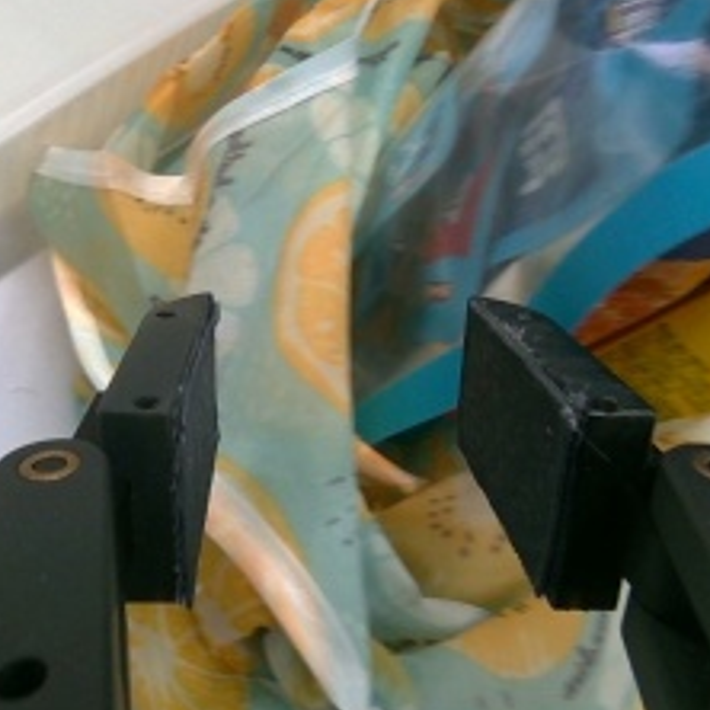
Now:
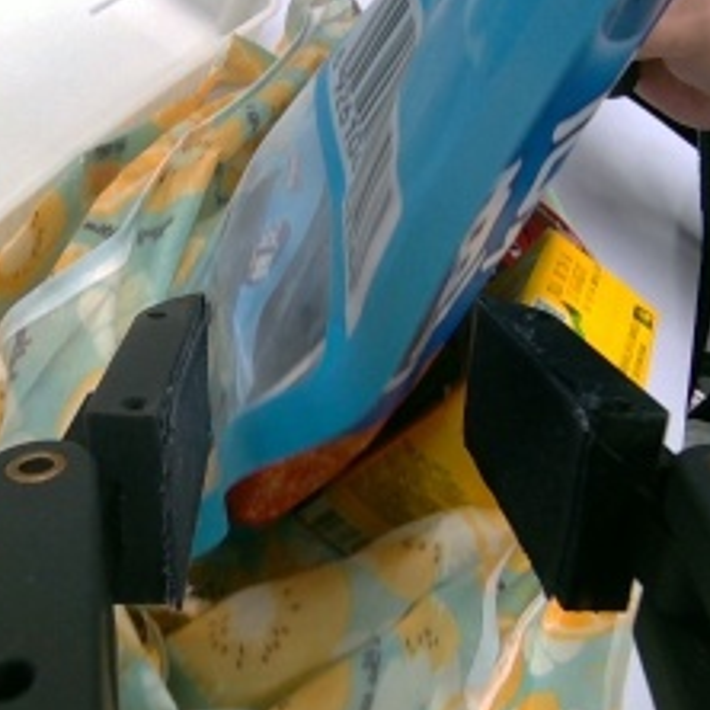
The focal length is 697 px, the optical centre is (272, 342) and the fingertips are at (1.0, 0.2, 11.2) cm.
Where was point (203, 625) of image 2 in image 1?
[421, 502]
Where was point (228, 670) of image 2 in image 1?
[450, 557]
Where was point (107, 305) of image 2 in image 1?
[342, 115]
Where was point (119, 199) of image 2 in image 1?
[321, 26]
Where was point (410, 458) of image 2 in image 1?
[662, 348]
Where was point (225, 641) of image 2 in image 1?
[448, 523]
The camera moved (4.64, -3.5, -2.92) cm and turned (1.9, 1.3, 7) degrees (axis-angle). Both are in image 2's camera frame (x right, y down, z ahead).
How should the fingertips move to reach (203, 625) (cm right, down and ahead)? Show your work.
Match in image 1: (421, 502)
Lens distortion: small
Corrected for the turn = (421, 502) rotated by (-1.9, -1.3, -7) degrees = (425, 507)
Shift in x = 425 - 203 = 222 px
Pixels from centre = 425 - 272 = 153 px
Depth = (focal length · move right - pixels from centre · move ahead) / shift = (697 · 4.64 - 153 · (-2.92)) / 222 = (3234.08 - (-446.76)) / 222 = 3680.84 / 222 = 16.6 cm
Right of the camera = (x - centre x) · depth / focal length = (203 - 272) · 16.6 / 697 = -1.6 cm
Down from the camera = (y - centre y) · depth / focal length = (625 - 342) · 16.6 / 697 = 6.7 cm
From the fingertips = (right, down, depth) - fingertips = (-1.6, 6.7, 16.6) - (1.0, 0.2, 11.2) = (-2.6, 6.5, 5.4) cm
Between the fingers? no
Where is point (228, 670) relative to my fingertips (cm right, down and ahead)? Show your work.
Match in image 1: (450, 557)
Lens distortion: small
Corrected for the turn = (450, 557) rotated by (-1.9, -1.3, -7) degrees = (461, 559)
Shift in x = 461 - 228 = 233 px
Pixels from centre = 461 - 272 = 189 px
Depth = (focal length · move right - pixels from centre · move ahead) / shift = (697 · 4.64 - 189 · (-2.92)) / 233 = (3234.08 - (-551.88)) / 233 = 3785.96 / 233 = 16.2 cm
Right of the camera = (x - centre x) · depth / focal length = (228 - 272) · 16.2 / 697 = -1.0 cm
Down from the camera = (y - centre y) · depth / focal length = (670 - 342) · 16.2 / 697 = 7.6 cm
From the fingertips = (right, down, depth) - fingertips = (-1.0, 7.6, 16.2) - (1.0, 0.2, 11.2) = (-2.0, 7.4, 5.0) cm
Between the fingers? no
